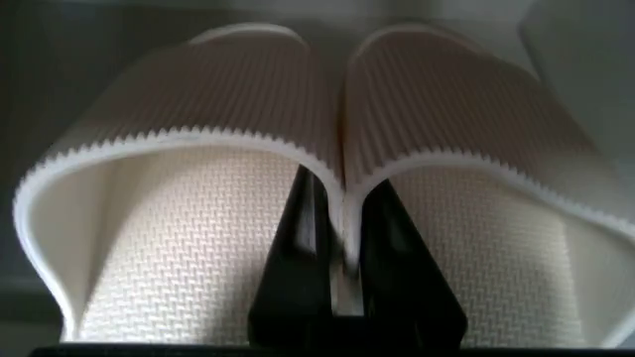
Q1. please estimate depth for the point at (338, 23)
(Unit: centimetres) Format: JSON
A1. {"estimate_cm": 23.2}

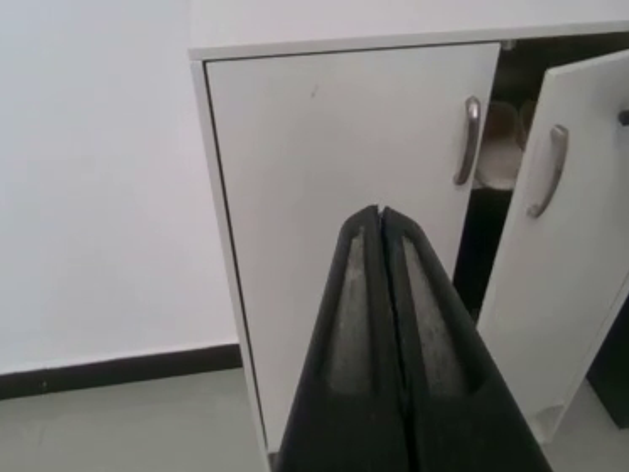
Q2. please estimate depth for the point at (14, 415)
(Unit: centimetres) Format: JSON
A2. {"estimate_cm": 109.0}

